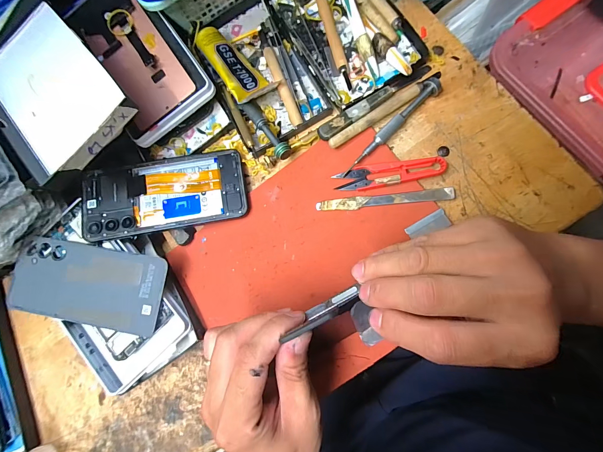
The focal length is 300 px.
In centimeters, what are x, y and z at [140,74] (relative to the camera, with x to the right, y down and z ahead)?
(-16.5, -15.6, 30.6)

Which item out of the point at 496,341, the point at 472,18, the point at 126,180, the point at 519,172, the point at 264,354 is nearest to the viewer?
the point at 496,341

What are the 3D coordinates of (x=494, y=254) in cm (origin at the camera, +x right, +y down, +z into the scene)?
(10.4, 1.5, 16.1)

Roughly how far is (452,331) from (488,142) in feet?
0.704

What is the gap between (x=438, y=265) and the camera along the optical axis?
168 mm

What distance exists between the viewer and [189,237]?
31.9 cm

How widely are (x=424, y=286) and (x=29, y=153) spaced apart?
1.092 feet

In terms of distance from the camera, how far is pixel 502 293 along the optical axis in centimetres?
14.9

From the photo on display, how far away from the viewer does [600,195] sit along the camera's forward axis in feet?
0.854

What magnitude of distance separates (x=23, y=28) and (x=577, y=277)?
1.687 feet

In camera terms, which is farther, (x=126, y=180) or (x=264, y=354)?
(x=126, y=180)

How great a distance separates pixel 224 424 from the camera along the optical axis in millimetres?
181

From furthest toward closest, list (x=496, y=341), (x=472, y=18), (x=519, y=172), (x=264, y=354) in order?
(x=472, y=18)
(x=519, y=172)
(x=264, y=354)
(x=496, y=341)

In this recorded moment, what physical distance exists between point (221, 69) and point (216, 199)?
0.138m

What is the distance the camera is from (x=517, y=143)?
28.0cm

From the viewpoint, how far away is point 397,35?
0.304m

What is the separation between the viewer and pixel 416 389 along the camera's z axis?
393 mm

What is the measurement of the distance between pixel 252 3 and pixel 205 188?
0.229 m

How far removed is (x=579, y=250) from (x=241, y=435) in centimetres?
24.2

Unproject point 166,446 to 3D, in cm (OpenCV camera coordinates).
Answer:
(-13.4, 21.9, 29.5)

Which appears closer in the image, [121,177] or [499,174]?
[499,174]

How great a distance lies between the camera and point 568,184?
0.875 ft

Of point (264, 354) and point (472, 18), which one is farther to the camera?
point (472, 18)
